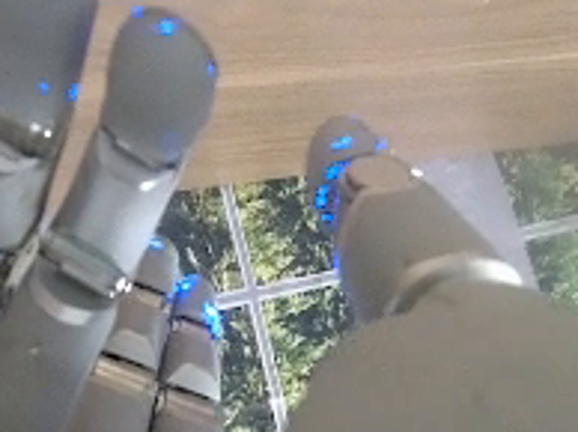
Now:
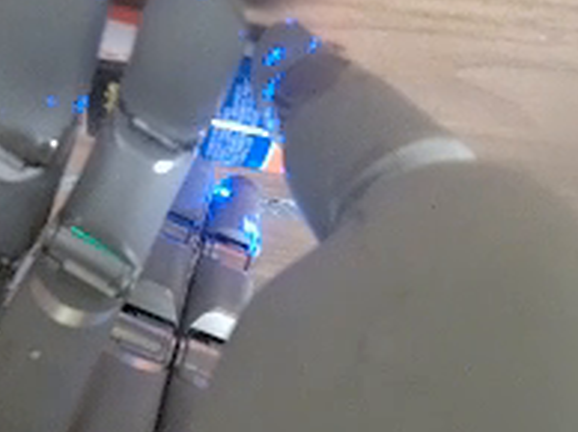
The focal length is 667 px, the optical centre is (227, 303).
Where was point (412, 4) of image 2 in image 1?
out of view
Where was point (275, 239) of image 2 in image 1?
hidden
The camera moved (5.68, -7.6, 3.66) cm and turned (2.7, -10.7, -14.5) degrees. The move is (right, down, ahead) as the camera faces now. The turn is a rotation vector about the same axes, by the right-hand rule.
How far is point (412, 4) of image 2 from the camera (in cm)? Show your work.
Same point in image 1: out of view, so can't triangulate
Depth ≈ 14.1 cm
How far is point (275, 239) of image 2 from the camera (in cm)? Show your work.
Same point in image 1: hidden, so can't triangulate
Depth ≈ 29.4 cm
